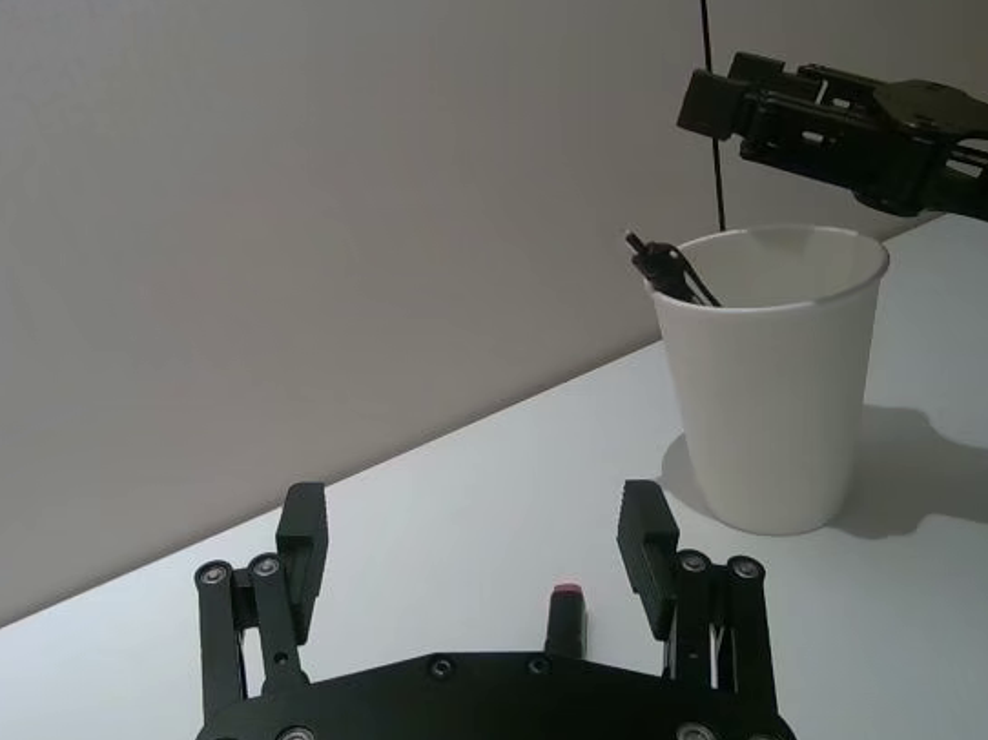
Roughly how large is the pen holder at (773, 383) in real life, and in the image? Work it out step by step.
Real span ≈ 13.2 cm
Edges: (721, 520), (773, 226)
Span in pixels = √((773 - 721)² + (520 - 226)²) = 299 px
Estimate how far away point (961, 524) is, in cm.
28.7
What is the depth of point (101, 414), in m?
0.36
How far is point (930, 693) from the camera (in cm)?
22.8
